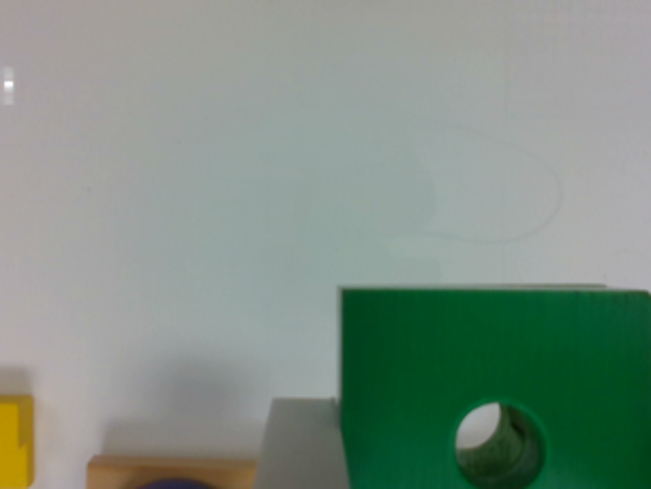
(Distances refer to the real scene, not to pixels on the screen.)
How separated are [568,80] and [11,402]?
1.148ft

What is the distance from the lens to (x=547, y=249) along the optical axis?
369mm

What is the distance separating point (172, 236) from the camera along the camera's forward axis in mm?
366

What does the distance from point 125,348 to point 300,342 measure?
0.321ft

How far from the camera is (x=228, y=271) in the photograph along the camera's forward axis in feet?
1.21

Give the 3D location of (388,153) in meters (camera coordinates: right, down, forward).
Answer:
(0.035, -0.051, 0.366)

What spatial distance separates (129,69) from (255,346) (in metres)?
0.17

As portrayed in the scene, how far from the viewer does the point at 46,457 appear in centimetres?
36.9

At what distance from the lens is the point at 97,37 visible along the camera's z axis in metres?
0.36

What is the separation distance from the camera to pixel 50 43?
361mm

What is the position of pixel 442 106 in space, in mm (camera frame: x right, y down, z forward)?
(65, -77, 365)

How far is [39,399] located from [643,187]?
356 millimetres

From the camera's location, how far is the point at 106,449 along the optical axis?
370 mm

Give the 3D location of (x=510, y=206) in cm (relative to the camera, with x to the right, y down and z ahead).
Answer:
(10.3, -2.1, 36.8)

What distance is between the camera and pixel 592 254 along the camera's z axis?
1.213 feet

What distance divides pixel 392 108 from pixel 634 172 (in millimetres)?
139

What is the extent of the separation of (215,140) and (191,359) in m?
0.12

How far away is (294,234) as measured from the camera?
0.37 metres
